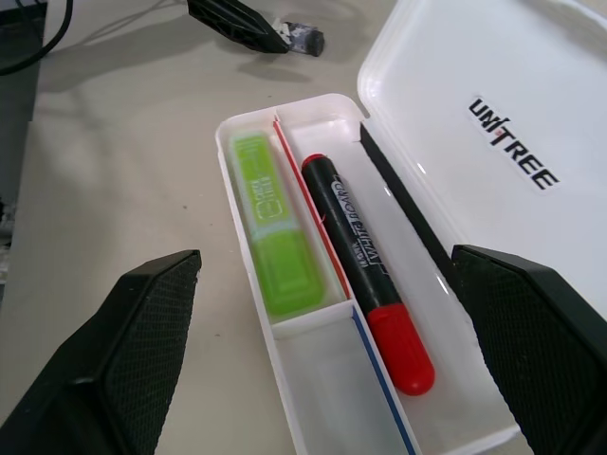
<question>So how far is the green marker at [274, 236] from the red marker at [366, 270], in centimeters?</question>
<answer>about 4.7 cm</answer>
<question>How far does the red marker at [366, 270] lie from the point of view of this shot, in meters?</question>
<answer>about 0.167 m</answer>
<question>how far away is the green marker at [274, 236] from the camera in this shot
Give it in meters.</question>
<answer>about 0.182 m</answer>
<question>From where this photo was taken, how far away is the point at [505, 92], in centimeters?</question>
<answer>about 15.8 cm</answer>
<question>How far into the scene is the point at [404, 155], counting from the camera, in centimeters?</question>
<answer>about 20.4 cm</answer>
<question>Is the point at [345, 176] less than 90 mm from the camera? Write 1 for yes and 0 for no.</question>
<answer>0</answer>
